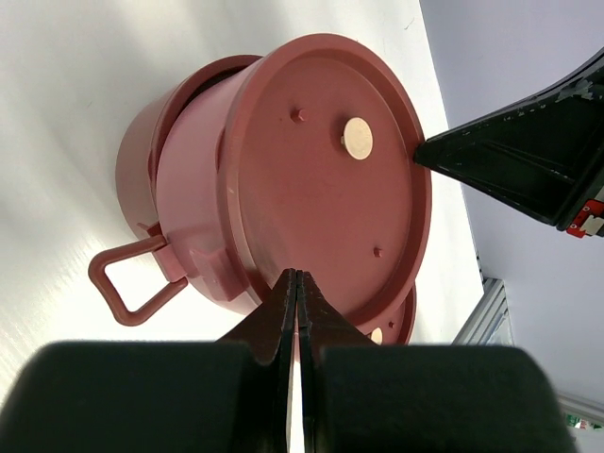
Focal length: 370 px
Input: Of pixel x=248, y=332 and pixel x=358, y=146, which has the smaller depth?
Output: pixel x=248, y=332
Input: What is the distance between pixel x=248, y=332 and the lid at pixel x=321, y=179, measured point to point (millimeters)? Leave out the unit.
Output: 106
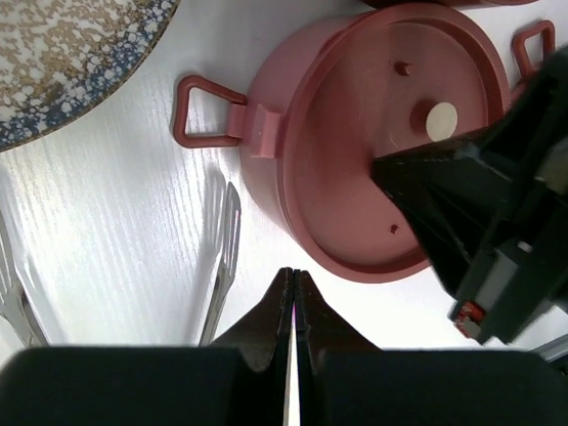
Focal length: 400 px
Input: Of pixel x=270, y=87 and pixel x=91, y=286, which has the smaller depth?
Output: pixel x=270, y=87
Input: What is the distance between the speckled plate at pixel x=54, y=50 and pixel x=91, y=286, measured point to point (millimeters)? Leave out the unit.
Output: 126
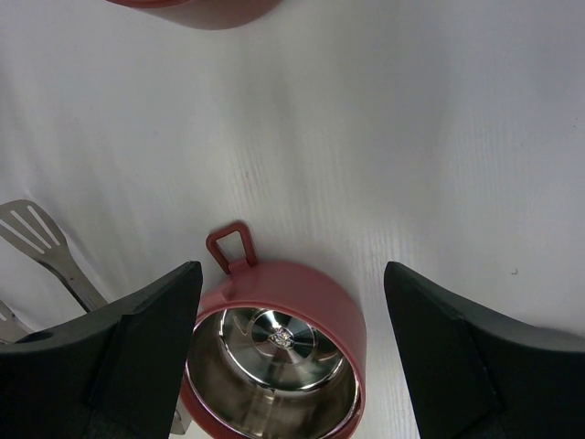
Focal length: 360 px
Input: What is the distance between the bench at pixel x=411, y=137 and the lunch box tier at pixel x=311, y=284, measured point to point (millimeters)? Leave out the unit.
Output: 126
